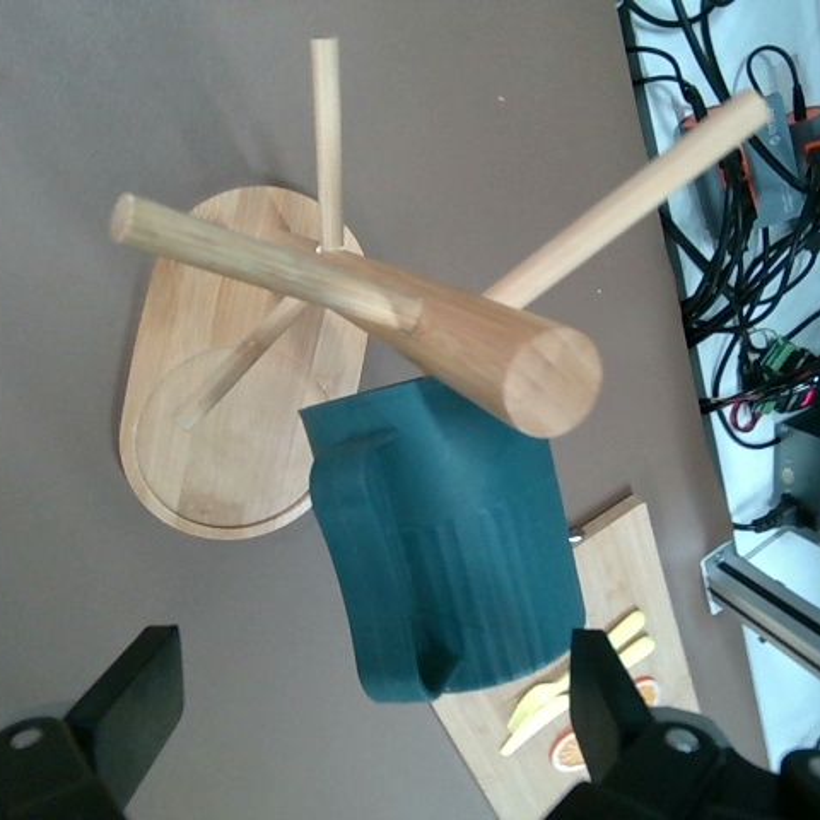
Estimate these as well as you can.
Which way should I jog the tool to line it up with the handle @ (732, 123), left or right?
Right.

